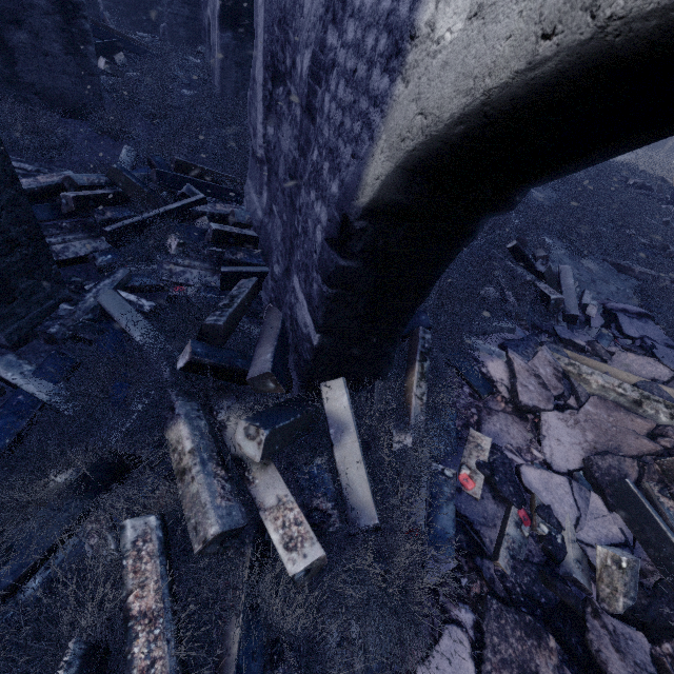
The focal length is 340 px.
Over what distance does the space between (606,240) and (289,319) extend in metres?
8.51

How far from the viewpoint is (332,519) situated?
87.0 inches

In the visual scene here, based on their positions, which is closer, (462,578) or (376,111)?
(376,111)

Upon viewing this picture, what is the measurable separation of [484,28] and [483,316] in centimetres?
367

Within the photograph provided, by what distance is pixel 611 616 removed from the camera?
259cm

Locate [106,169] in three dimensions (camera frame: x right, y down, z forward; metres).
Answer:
(-3.02, -2.20, 4.42)

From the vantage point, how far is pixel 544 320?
5078 mm

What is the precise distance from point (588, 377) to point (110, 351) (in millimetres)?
5148

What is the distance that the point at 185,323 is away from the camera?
3.23 metres

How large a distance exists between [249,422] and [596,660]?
2.78 m

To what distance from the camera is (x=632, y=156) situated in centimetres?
2122

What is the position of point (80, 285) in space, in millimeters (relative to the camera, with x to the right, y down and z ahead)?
(-2467, -491, 3242)

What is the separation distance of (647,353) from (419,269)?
5.04m

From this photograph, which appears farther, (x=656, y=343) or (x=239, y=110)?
(x=239, y=110)

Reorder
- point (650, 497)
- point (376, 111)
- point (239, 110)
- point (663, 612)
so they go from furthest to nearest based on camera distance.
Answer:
1. point (239, 110)
2. point (650, 497)
3. point (663, 612)
4. point (376, 111)

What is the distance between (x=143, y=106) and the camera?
6.66 metres

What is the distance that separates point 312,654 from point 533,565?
1816 mm

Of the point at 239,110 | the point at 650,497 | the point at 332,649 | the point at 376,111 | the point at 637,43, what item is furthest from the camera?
the point at 239,110

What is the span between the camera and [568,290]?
541cm

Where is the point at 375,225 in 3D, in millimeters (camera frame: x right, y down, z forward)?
(205, -592, 1795)

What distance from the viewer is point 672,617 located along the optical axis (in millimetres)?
2473

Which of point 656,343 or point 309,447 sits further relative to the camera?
point 656,343

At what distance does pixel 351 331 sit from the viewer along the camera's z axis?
2410 millimetres
